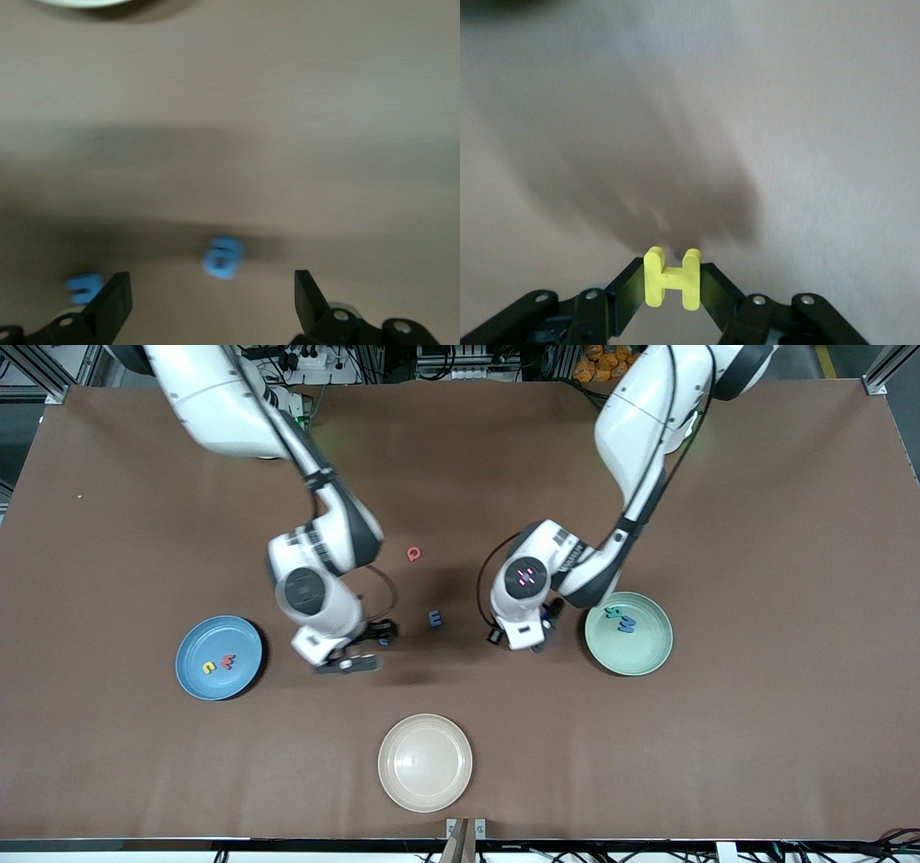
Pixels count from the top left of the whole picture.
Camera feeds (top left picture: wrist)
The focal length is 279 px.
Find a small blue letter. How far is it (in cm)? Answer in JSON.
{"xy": [223, 258], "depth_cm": 22.5}
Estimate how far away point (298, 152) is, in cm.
21.2
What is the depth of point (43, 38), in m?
0.208
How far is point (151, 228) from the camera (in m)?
0.230
